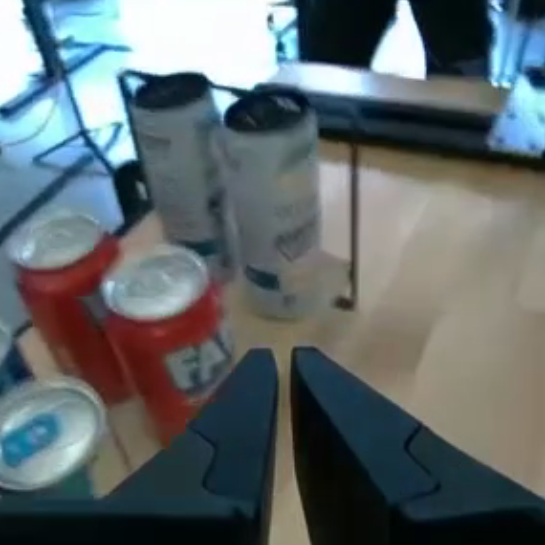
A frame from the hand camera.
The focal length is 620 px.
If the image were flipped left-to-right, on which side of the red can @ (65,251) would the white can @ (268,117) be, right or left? Left.
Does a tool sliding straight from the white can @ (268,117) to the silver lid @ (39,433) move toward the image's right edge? No.
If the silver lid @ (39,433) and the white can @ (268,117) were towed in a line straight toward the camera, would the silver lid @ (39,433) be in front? Yes.
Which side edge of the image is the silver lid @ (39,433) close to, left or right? Left.
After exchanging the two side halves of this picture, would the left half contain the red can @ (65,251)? No.
